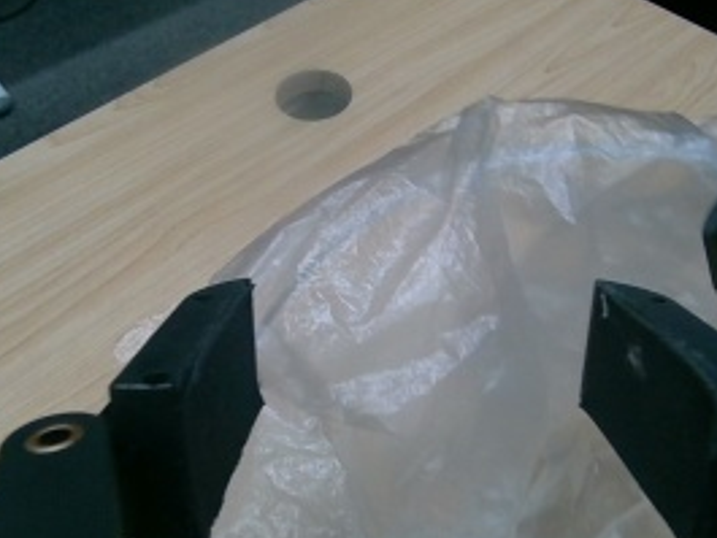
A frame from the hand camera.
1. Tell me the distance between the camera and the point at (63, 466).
6.1 centimeters
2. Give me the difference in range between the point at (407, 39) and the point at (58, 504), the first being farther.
36.4 centimeters
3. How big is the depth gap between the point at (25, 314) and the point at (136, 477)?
22.6 centimeters
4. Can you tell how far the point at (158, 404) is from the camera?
6.8 centimeters
